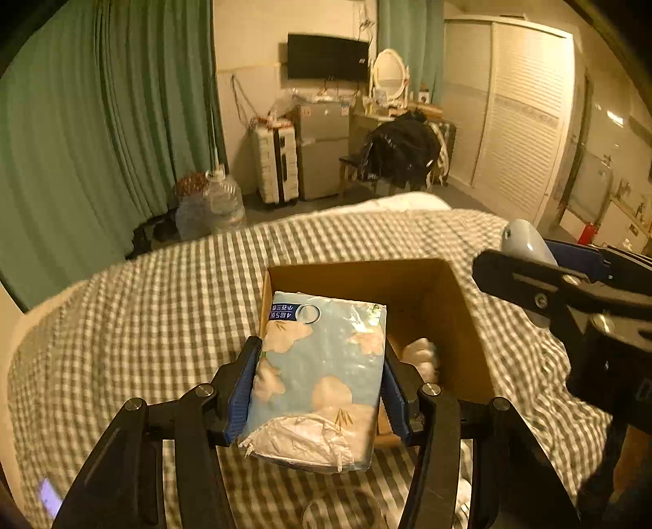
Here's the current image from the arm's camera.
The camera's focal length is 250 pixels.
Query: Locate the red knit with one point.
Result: I can't spot any red knit.
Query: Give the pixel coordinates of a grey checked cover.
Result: (163,309)
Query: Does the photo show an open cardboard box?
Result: yep
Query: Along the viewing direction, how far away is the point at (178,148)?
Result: 165.8cm
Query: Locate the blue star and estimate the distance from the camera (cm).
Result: I'd need a view that shows the blue star, and this one doesn't.
